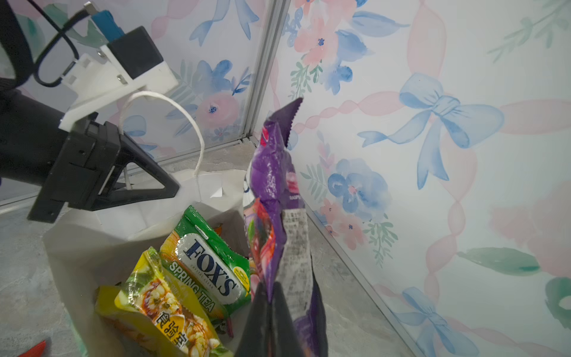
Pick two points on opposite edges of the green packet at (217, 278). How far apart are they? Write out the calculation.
Actual size ≈ 12.1 cm
Endpoints: (171, 233), (243, 304)
Size in pixels = sqrt((243 - 171)^2 + (304 - 233)^2) = 101 px
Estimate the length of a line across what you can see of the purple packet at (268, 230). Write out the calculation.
Actual size ≈ 2.8 cm
Endpoints: (246, 233), (308, 227)
Size in pixels = sqrt((308 - 246)^2 + (233 - 227)^2) = 62 px
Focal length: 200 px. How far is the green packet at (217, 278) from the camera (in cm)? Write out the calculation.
Distance = focal length * actual size / size in pixels = 200 * 12.1 / 101 = 24.0 cm
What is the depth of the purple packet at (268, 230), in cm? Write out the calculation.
Distance = focal length * actual size / size in pixels = 200 * 2.8 / 62 = 9.0 cm
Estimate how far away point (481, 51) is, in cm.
27.8
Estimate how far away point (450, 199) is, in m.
0.35
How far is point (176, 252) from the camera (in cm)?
24.0
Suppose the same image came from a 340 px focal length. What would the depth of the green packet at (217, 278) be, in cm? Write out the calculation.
Distance = focal length * actual size / size in pixels = 340 * 12.1 / 101 = 40.7 cm
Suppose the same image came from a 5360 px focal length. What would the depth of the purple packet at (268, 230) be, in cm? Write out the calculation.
Distance = focal length * actual size / size in pixels = 5360 * 2.8 / 62 = 242.1 cm
